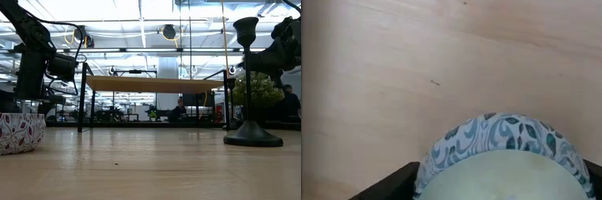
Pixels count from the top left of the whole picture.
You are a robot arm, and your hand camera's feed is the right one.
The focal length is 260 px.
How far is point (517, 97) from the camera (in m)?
0.100
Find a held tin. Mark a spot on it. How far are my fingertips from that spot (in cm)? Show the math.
Where the fingertips would meet: at (494, 169), depth ≈ 11.0 cm
Held tin: at (504, 194), depth ≈ 8.4 cm
Forward = object depth - fingertip depth = 8.4 - 11.0 = -2.6 cm
Right of the fingertips ≈ 0.1 cm
Down from the fingertips ≈ 0.4 cm
Distance = √(forward² + right² + down²) = √((-2.6)² + 0.1² + 0.4²) = 2.6 cm
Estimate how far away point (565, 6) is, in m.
0.087
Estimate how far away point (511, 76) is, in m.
0.097
